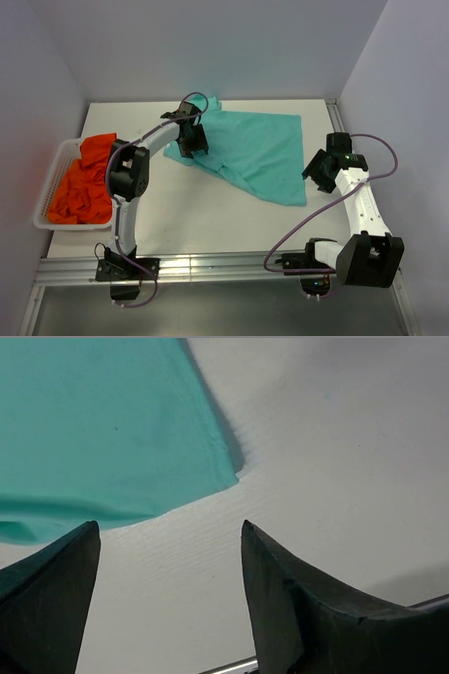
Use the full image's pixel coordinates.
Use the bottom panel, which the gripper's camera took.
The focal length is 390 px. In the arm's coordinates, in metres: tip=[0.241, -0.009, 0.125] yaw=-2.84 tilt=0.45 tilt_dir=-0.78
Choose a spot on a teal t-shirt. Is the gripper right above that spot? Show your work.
Teal t-shirt: pixel (28, 381)
Going straight down, the gripper lands at: (216, 433)
Gap right in the image ~ -0.129 m
Gap up in the image ~ 0.029 m
Image right, in the arm's axes = (cos(yaw), sin(yaw)) = (cos(-2.84), sin(-2.84)) = (-0.955, -0.297)
Image up, in the arm's axes = (-sin(yaw), cos(yaw)) = (0.297, -0.955)
Move = gap right * image right + gap up * image up = -0.129 * (-0.955, -0.297) + 0.029 * (0.297, -0.955) = (0.132, 0.011) m
New position = tip + move = (0.241, -0.009) + (0.132, 0.011) = (0.373, 0.002) m
Distance to move = sqrt(0.132**2 + 0.011**2) = 0.132 m
Lined up (within 0.02 m)? 0.132 >= 0.02, so no
